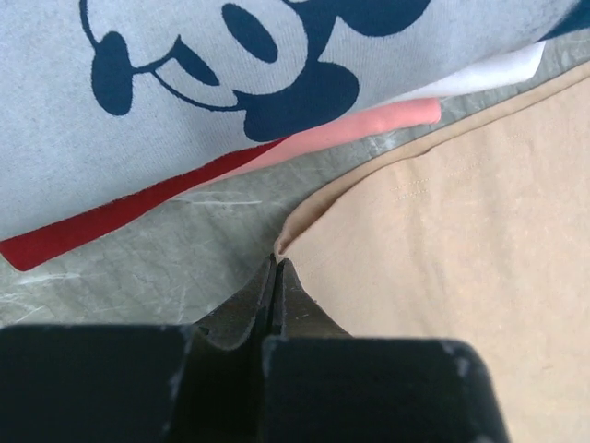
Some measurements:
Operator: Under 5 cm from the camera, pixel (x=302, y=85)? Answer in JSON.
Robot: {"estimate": false}
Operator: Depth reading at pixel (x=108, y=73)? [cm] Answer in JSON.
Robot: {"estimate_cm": 7.5}
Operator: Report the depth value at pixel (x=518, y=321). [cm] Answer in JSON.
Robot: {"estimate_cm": 27.1}
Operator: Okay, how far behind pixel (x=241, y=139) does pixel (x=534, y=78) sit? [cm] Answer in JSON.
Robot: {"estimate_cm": 13.8}
